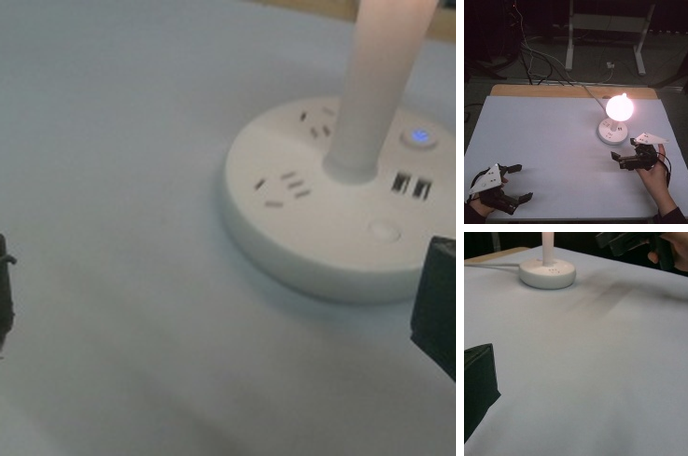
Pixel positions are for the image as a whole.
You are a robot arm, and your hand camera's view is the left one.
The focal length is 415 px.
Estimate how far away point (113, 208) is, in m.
0.230
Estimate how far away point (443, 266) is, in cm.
8.0
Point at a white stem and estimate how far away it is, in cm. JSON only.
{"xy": [382, 76], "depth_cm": 14.7}
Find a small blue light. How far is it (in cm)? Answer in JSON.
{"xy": [418, 137], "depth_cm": 19.7}
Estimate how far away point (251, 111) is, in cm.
27.2
